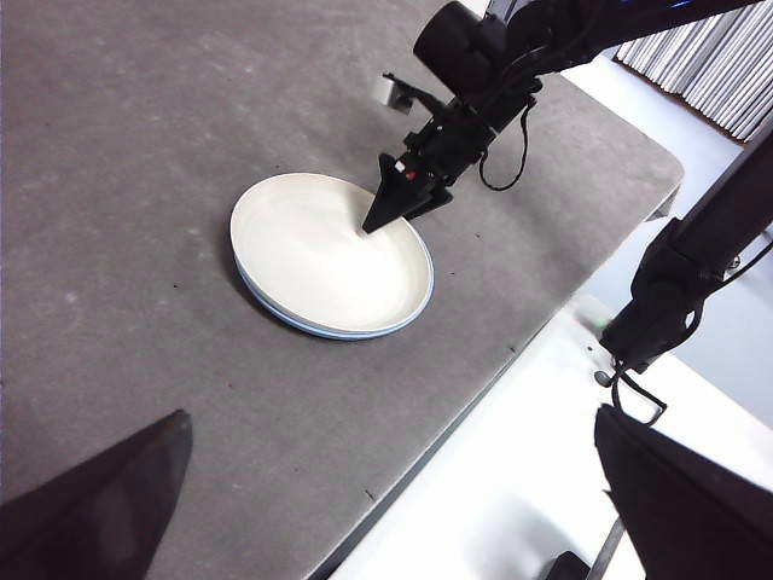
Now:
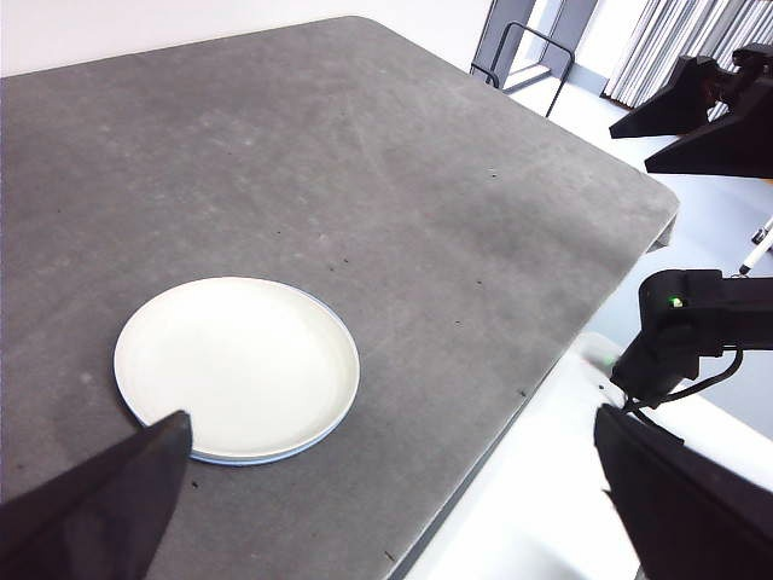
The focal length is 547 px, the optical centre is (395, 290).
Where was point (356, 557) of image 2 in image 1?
[337, 493]
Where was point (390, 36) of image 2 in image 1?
out of view
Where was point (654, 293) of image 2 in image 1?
[654, 258]
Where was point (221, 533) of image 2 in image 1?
[204, 461]
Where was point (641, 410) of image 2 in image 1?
[627, 373]
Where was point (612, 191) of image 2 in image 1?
[619, 155]
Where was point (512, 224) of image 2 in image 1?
[516, 179]
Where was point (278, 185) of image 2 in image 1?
[278, 117]
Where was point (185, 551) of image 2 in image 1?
hidden
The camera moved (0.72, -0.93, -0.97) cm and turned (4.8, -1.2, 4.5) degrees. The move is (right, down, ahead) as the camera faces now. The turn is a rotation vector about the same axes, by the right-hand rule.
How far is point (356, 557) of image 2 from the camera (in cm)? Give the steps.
In image 1: (337, 493)
Lens distortion: small
Without the rotation = (337, 493) rotated by (-4.8, 1.2, -4.5) degrees = (365, 550)
Disparity in x = 365 - 356 = 9 px, too small to triangulate
Estimated depth ≈ 41.5 cm
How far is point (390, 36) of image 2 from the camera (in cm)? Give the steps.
In image 1: out of view, so can't triangulate
Estimated depth ≈ 116.9 cm
